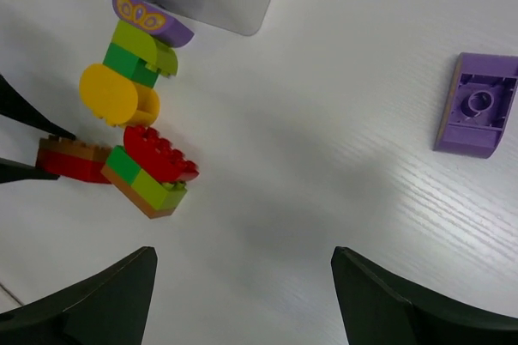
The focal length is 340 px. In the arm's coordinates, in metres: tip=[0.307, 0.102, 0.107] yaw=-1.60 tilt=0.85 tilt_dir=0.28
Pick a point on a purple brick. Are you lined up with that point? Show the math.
Purple brick: pixel (477, 103)
Going straight down, the gripper lands at: (297, 224)
Offset right in the picture ≈ 0.115 m
Offset up in the picture ≈ 0.079 m
Picture right, in the arm's axes = (cos(yaw), sin(yaw)) = (cos(-1.60), sin(-1.60)) = (-0.029, -1.000)
Picture up, in the arm's axes = (-sin(yaw), cos(yaw)) = (1.000, -0.029)
Move = offset right * picture right + offset up * picture up = 0.115 * (-0.029, -1.000) + 0.079 * (1.000, -0.029) = (0.076, -0.117) m
Goal = tip + move = (0.307, 0.102) + (0.076, -0.117) = (0.383, -0.015) m
Distance to move = sqrt(0.076^2 + (-0.117)^2) = 0.140 m
Lined up (within 0.02 m)? 0.140 >= 0.02, so no
